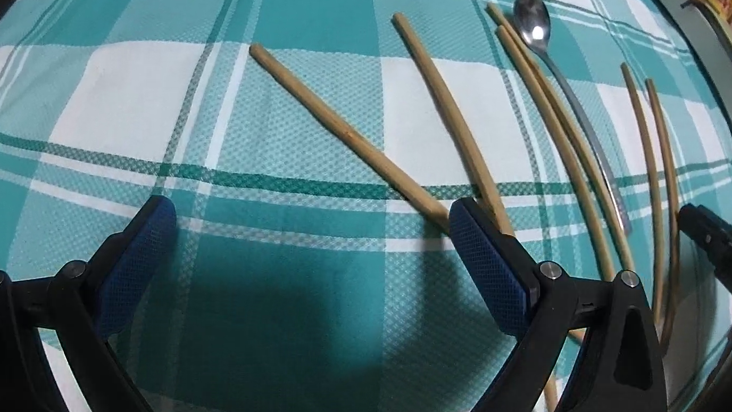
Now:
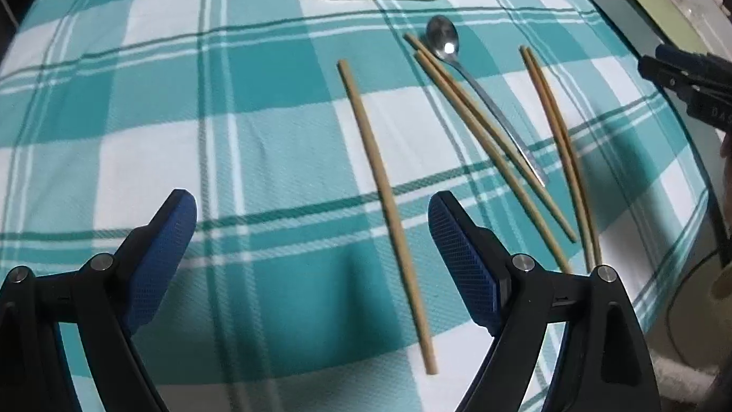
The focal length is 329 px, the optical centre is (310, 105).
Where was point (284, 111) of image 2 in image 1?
[314, 54]
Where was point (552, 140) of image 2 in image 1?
[645, 179]
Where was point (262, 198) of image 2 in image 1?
[245, 154]
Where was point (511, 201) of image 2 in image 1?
[584, 247]
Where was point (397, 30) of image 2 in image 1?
[478, 0]
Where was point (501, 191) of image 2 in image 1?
[576, 231]
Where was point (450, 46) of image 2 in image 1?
[539, 31]
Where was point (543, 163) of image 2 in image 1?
[628, 205]
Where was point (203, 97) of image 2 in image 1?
[220, 22]
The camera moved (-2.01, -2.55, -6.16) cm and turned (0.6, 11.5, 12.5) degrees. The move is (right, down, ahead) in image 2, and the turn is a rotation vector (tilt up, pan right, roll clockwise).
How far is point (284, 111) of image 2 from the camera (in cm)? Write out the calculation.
Same point in image 1: (314, 54)
Lens distortion: small
Corrected for the turn = (314, 54) rotated by (-0.6, -11.5, -12.5) degrees = (237, 64)
Parallax in x = 237 - 284 = -47 px
Pixels from centre = 237 - 310 = -73 px
Depth = (focal length · move right - pixels from centre · move ahead) / parallax = (329 · (-2.01) - (-73) · (-6.16)) / (-47) = (-661.29 - 449.68) / (-47) = -1110.97 / (-47) = 23.6 cm
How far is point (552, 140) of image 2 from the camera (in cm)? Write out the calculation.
Same point in image 1: (645, 179)
Lens distortion: too large to triangulate
Depth by eye ≈ 22.6 cm
